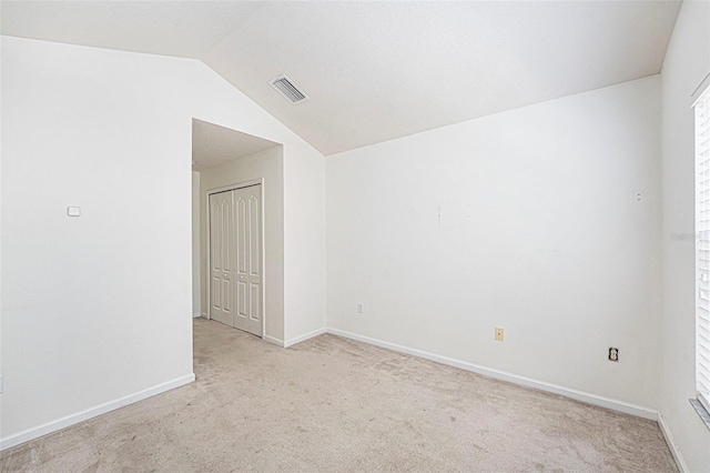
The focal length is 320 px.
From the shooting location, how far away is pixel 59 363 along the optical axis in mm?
2156

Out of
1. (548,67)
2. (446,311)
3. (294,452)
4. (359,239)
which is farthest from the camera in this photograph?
(359,239)

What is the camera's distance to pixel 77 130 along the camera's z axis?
7.33ft

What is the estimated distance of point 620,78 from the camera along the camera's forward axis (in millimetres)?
2217

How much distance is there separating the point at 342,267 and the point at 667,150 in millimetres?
3100

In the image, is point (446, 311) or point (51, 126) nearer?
point (51, 126)

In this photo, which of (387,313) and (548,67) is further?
(387,313)

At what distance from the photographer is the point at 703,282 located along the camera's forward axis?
60.7 inches

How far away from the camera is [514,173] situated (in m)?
2.73

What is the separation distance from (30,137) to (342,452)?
2.79 m

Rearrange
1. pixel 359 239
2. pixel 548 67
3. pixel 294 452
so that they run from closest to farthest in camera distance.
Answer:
pixel 294 452
pixel 548 67
pixel 359 239

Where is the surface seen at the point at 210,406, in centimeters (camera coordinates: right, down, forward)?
(-109, 128, 240)

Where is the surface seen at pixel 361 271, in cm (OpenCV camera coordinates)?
(7, 42, 386)

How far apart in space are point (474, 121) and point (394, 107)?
751mm

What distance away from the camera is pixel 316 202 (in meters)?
4.12

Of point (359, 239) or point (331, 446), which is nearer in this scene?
point (331, 446)

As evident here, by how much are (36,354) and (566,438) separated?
3445mm

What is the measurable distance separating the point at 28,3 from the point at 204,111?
48.2 inches

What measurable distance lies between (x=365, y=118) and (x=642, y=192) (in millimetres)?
2342

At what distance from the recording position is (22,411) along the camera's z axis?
6.62 feet

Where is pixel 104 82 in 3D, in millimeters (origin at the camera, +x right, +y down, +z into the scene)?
(-1848, -1135, 2352)

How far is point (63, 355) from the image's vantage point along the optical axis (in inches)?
85.7

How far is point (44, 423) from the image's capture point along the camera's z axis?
6.86 feet
